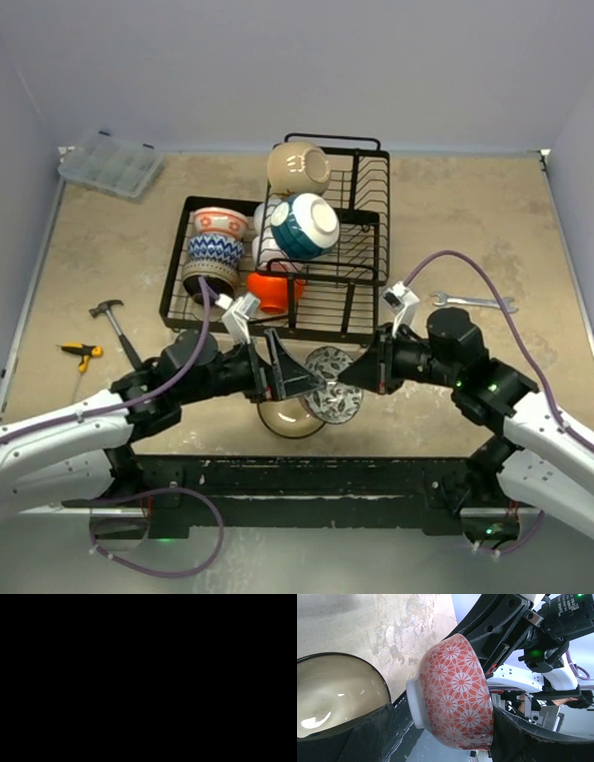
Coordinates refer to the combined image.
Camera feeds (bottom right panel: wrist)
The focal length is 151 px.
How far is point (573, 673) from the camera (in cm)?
36.6
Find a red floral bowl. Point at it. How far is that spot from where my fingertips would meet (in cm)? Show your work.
Where the fingertips would meet: pixel (439, 704), depth ≈ 14.8 cm
Red floral bowl: pixel (454, 695), depth ≈ 10.5 cm
Forward = object depth − fingertip depth = 10.5 − 14.8 = -4.3 cm
Right of the fingertips ≈ 1.3 cm
Down from the fingertips ≈ -1.4 cm
Total distance = √(forward² + right² + down²) = √((-4.3)² + 1.3² + (-1.4)²) = 4.7 cm
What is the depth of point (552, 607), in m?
0.197
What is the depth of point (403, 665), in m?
0.333
